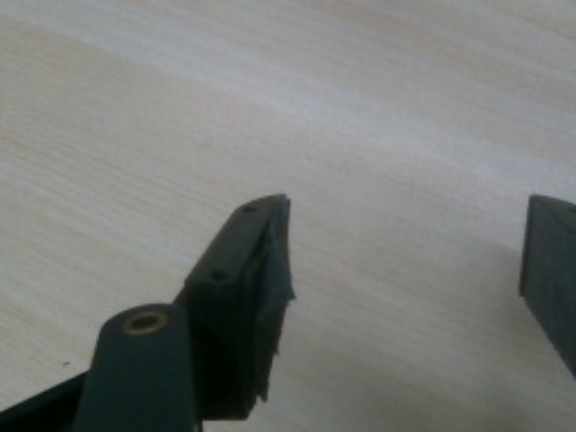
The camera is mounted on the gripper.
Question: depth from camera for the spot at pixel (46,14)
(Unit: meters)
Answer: Approximately 0.182 meters

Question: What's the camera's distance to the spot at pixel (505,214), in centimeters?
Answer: Approximately 11.8 centimeters

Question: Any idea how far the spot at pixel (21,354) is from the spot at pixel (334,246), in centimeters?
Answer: Approximately 9.6 centimeters

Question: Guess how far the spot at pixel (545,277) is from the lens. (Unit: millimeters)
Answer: Approximately 84 millimeters

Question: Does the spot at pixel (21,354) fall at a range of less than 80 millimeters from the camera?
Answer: No

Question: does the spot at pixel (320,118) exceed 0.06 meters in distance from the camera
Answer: Yes

